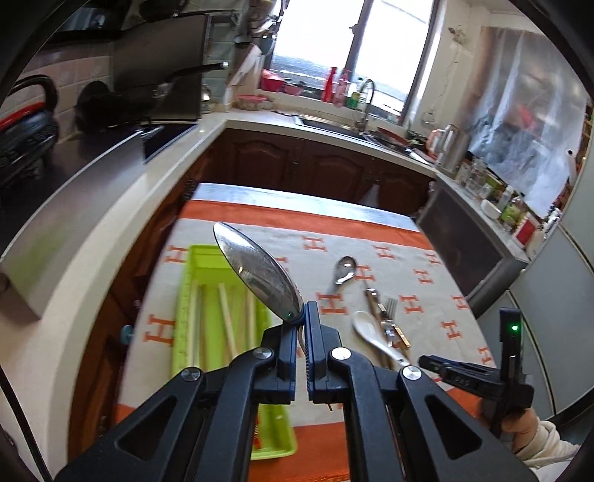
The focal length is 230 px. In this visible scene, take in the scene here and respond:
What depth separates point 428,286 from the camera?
46.8 cm

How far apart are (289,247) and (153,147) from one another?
1.457 ft

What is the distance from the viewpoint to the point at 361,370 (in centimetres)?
7.0

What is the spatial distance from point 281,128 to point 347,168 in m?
0.36

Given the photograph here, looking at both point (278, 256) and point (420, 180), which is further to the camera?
point (420, 180)

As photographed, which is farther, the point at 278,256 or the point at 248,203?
the point at 248,203

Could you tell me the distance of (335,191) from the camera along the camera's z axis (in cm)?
109.4

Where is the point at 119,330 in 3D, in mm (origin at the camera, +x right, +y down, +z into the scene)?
(-287, 129, 275)

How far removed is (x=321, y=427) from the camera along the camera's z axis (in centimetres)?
22.2

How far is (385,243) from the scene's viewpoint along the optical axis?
549 mm

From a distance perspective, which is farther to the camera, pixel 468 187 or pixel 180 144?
pixel 468 187

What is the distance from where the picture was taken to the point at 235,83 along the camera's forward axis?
0.88m

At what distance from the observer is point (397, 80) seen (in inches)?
47.53

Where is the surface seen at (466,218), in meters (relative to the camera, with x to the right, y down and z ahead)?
(0.784, -0.150, 0.821)

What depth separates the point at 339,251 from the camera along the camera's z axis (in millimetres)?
482

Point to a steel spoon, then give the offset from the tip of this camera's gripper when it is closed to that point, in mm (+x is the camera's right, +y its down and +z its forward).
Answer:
(256, 271), offset (-20, -25, -14)

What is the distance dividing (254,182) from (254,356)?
1.03 m

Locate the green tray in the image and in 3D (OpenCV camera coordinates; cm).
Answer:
(186, 297), at (-14.9, 6.2, 28.1)

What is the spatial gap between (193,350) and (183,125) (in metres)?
0.73
